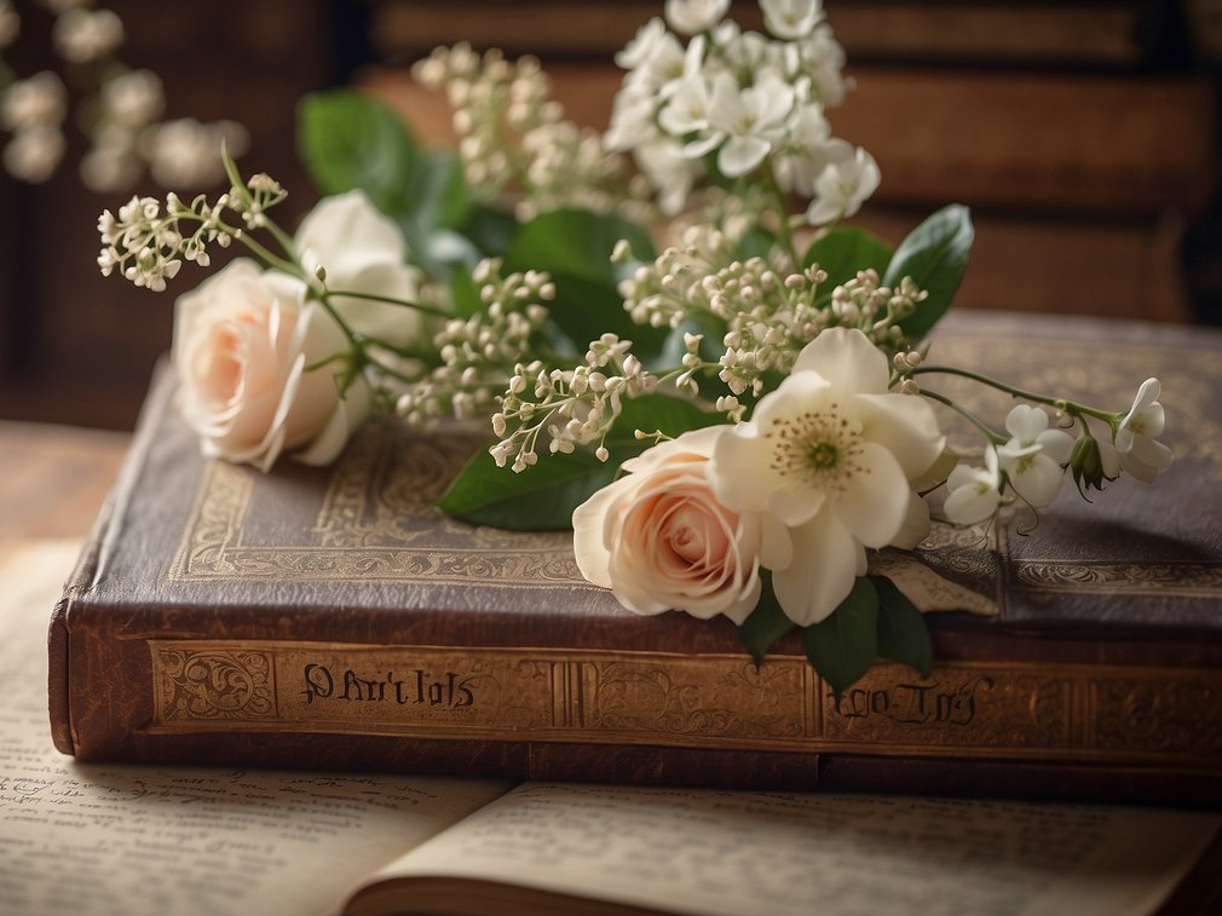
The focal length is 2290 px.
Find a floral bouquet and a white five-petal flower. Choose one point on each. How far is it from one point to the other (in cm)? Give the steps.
Floral bouquet: at (627, 330), depth ≈ 61.0 cm
White five-petal flower: at (830, 468), depth ≈ 51.7 cm
Offset across the image ≈ 5.4 cm
Depth offset = 61.0 − 51.7 = 9.3 cm
Straight-line distance = √(offset across the image² + depth offset²) = √(5.4² + 9.3²) = 10.8 cm
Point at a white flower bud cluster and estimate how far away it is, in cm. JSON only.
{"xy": [758, 309], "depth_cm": 54.6}
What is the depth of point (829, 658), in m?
0.516
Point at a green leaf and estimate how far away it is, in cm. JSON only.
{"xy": [563, 471], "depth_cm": 57.0}
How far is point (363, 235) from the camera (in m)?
0.634
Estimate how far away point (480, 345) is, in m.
0.601
